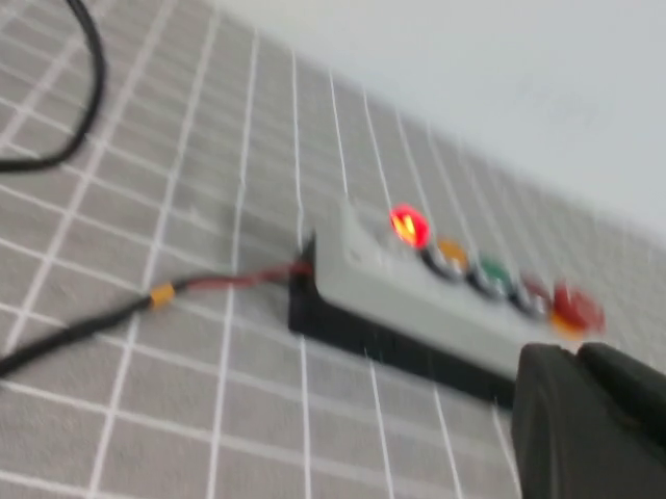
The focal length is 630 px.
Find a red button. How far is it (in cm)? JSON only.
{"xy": [577, 307], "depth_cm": 39.7}
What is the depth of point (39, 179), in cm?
35.5
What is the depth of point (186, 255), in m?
0.371
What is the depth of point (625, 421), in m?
0.089
